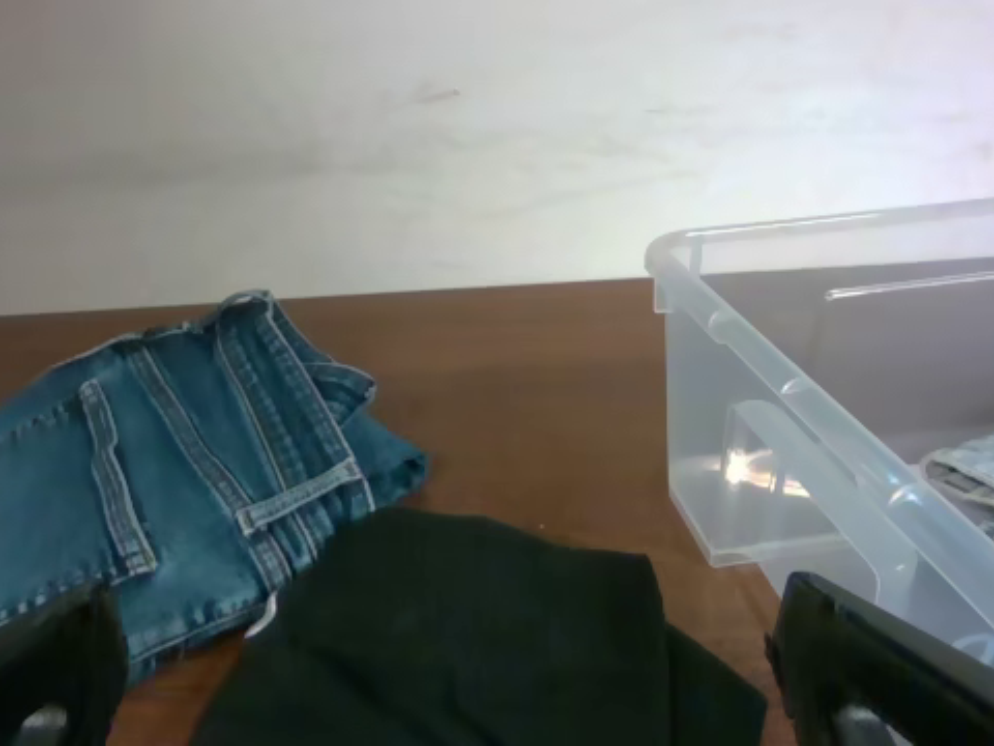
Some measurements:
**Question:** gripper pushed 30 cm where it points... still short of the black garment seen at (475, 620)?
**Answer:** no

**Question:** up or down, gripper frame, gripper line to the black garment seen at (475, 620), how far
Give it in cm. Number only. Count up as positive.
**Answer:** -13

